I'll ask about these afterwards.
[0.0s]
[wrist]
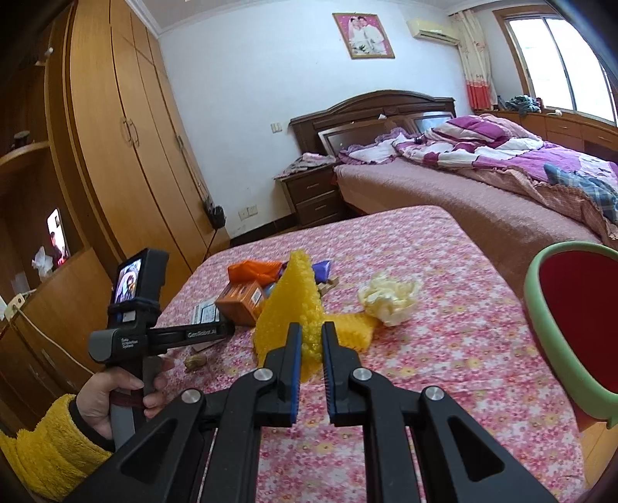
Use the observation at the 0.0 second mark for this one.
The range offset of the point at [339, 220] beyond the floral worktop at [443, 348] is 180.7 cm.
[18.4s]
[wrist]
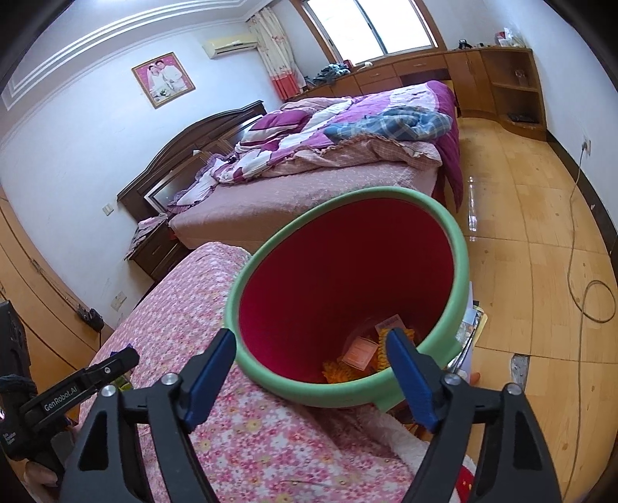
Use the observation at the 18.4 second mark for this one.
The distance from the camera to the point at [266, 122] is 148.9 cm.
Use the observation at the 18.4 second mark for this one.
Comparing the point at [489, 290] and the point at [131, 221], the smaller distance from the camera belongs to the point at [489, 290].
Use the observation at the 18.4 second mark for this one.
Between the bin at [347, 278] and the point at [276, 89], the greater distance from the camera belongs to the point at [276, 89].
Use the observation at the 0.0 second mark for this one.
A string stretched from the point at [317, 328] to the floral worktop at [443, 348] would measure 13.3 cm.
